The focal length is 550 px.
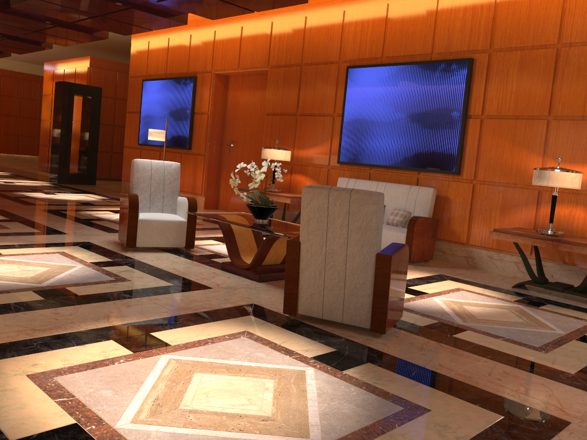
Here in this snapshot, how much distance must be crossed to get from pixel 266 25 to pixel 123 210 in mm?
4910

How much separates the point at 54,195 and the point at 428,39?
299 inches

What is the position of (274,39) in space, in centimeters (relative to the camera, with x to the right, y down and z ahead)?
(-32, -306, 927)

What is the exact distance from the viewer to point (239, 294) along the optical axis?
175 inches

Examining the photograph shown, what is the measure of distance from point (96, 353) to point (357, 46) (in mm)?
6363

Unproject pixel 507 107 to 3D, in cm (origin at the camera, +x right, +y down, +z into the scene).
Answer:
(254, -133, 648)

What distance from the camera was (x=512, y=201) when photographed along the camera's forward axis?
645cm

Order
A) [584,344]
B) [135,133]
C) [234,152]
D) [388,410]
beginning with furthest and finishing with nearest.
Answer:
[135,133] > [234,152] > [584,344] > [388,410]

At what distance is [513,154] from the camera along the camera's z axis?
6.44 meters

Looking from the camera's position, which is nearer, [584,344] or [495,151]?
[584,344]

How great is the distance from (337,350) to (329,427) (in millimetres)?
1000

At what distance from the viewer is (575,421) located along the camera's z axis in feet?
8.69

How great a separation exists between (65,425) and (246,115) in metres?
8.64

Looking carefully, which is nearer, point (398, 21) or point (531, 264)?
point (531, 264)

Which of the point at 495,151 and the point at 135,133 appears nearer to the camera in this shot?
the point at 495,151

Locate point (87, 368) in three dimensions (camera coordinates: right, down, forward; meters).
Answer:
(-1.01, 0.73, 2.74)

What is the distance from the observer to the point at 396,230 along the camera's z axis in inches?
268

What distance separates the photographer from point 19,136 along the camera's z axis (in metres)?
23.6

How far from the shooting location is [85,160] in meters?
14.0

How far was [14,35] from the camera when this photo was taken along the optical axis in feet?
40.0

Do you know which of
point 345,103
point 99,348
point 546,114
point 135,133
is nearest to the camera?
point 99,348

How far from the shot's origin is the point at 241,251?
539 centimetres

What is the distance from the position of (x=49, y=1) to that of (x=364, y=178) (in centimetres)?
581
